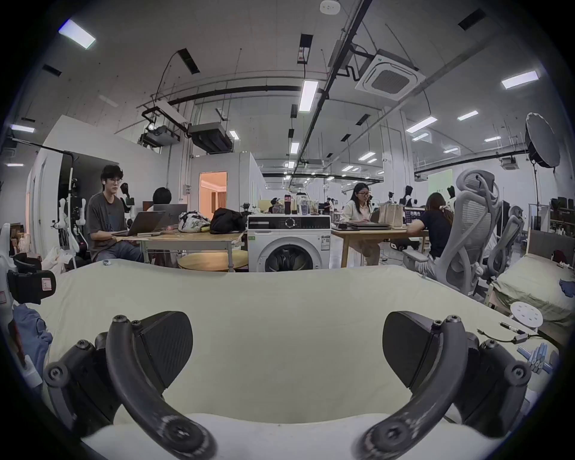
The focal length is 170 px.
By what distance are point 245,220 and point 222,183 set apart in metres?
5.44

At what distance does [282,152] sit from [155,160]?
544.3 cm

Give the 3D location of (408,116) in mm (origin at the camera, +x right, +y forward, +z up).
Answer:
(4859, 4637, 4553)

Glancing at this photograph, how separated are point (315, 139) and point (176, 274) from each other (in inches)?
328.35

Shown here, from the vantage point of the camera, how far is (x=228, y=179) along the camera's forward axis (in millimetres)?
5680

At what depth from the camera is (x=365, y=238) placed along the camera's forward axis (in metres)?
1.15

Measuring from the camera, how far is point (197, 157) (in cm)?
540.4

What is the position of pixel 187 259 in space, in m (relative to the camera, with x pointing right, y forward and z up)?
(-0.968, 1.460, -0.281)

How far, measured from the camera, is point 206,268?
3.971 feet

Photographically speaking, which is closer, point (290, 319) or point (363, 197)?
point (290, 319)

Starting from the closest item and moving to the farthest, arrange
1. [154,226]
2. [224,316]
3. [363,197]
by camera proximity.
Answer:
[224,316]
[154,226]
[363,197]

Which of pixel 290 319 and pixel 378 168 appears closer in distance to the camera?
pixel 290 319

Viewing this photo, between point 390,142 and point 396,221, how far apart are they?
574.5cm

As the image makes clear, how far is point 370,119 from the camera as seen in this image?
18.760 feet

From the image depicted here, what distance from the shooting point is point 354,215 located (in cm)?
200.7

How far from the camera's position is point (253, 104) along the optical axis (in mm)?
5137

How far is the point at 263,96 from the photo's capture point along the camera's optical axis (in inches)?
186.76

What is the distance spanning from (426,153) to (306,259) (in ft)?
25.76

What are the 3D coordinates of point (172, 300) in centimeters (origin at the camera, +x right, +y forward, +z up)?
(-40.9, 48.1, -24.8)

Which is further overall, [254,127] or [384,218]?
[254,127]

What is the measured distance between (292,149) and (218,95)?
3.60 m

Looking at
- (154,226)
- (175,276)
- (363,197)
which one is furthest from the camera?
(363,197)

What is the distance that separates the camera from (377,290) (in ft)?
1.95
